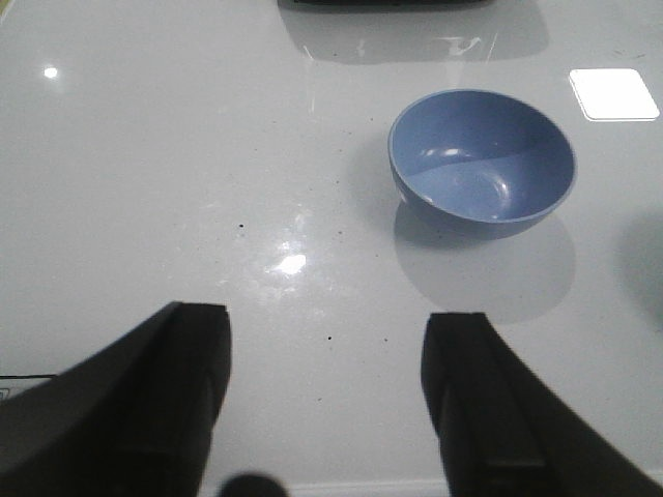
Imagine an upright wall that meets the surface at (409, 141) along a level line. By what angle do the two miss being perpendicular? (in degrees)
68°
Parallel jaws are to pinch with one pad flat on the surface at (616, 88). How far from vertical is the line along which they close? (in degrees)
1°
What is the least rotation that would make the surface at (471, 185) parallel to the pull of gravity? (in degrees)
88°
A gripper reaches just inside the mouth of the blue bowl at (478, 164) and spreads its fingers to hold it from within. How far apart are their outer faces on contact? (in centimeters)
13 cm
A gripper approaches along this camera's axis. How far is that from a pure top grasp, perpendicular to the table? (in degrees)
33°
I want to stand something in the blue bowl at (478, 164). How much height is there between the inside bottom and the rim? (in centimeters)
6 cm
